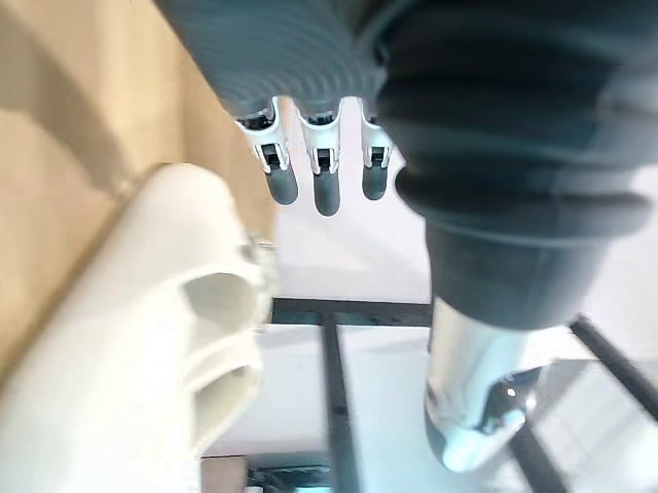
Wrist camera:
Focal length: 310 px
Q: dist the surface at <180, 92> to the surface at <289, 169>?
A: That's roughly 0.099 m.
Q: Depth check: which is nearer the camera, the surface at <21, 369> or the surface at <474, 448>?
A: The surface at <21, 369> is closer.
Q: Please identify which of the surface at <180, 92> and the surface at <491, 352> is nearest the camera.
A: Pretty sure it's the surface at <491, 352>.
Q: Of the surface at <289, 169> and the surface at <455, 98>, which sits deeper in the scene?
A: Farther: the surface at <289, 169>
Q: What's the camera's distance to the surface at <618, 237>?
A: The camera is 0.061 m from the surface at <618, 237>.
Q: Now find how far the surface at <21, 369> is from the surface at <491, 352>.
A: I'd say 0.130 m.
